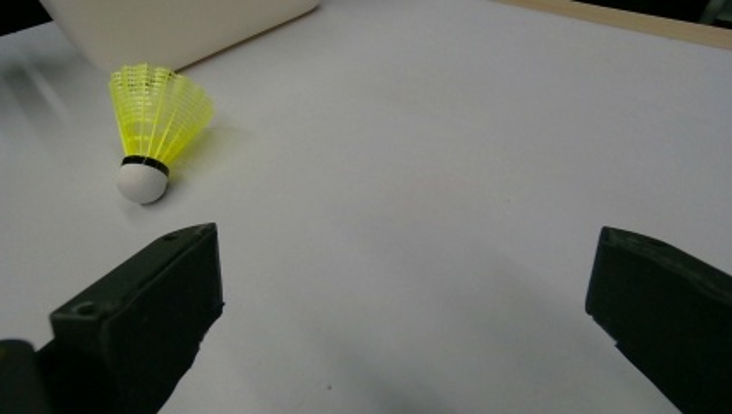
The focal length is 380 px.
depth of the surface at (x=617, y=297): 8.2 centimetres.
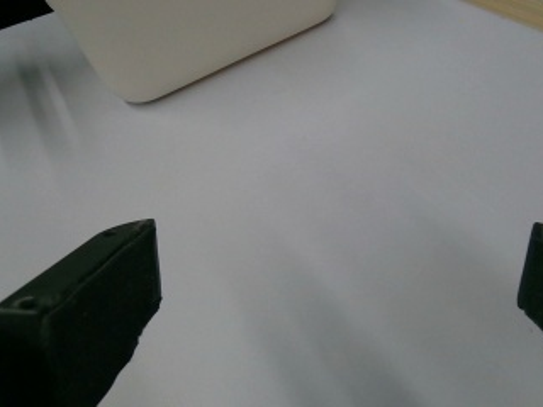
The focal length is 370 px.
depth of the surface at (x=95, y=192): 28.7 centimetres.
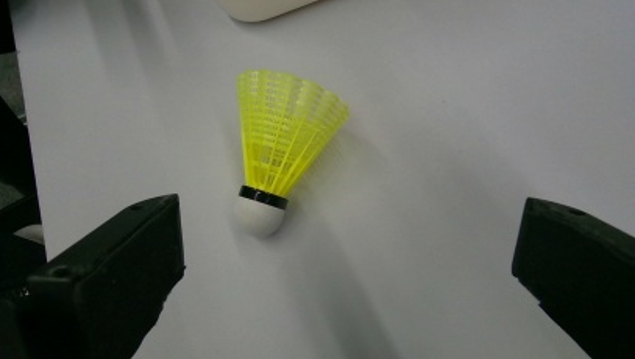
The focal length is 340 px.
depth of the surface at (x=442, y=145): 20.8 centimetres.
